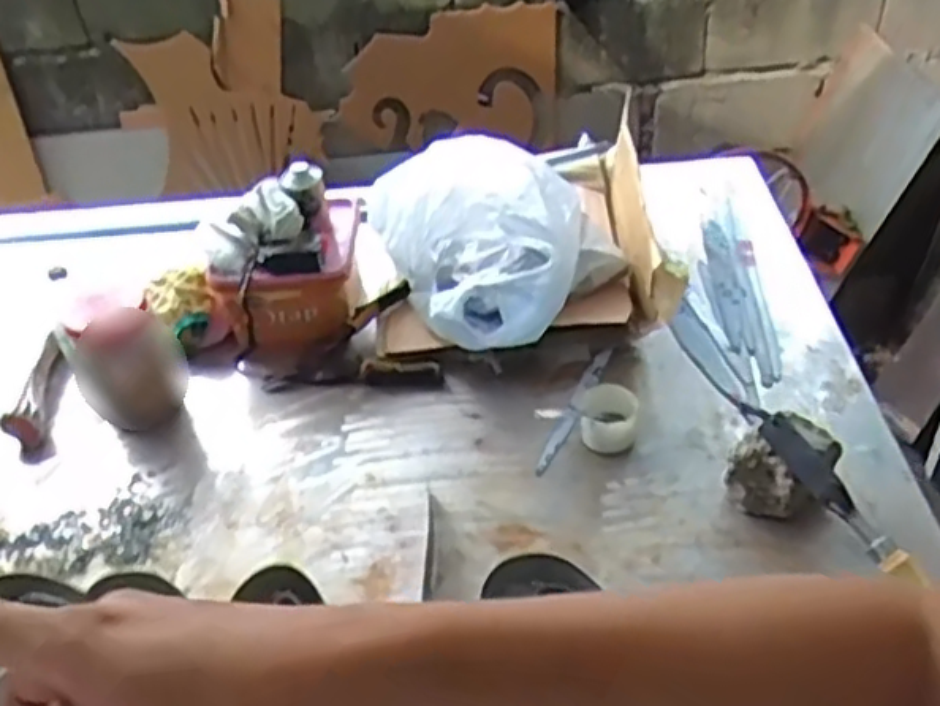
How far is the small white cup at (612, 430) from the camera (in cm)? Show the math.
Edges: (608, 383), (608, 454)
Actual span ≈ 8.4 cm
Span in the image = 454 − 383 = 71 px
Focal length ≈ 920 px
Depth = focal length × actual span / span in the image = 920 × 8.4 / 71 = 108.8 cm
